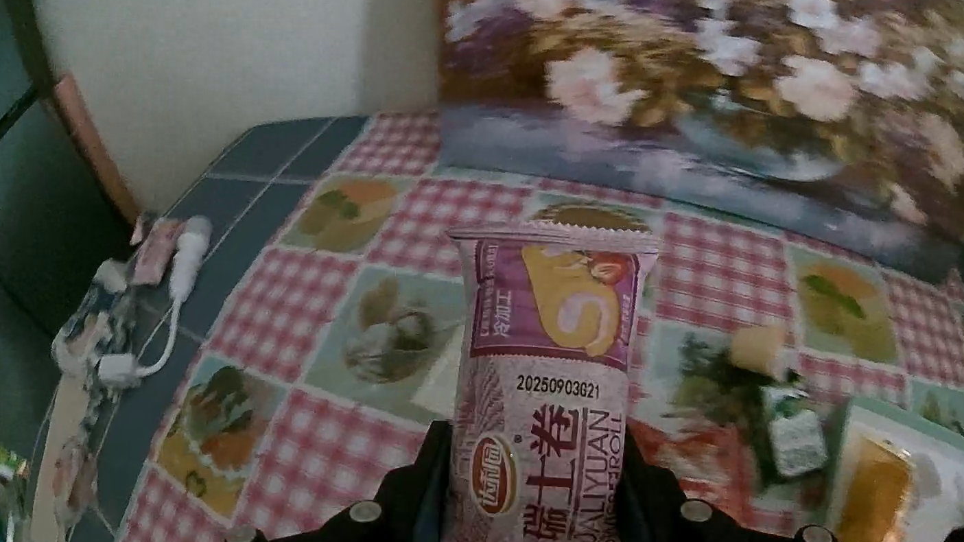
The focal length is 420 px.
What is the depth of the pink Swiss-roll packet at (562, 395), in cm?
10.1
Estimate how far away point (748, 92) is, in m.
0.281
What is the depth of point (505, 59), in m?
0.329
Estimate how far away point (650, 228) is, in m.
0.352
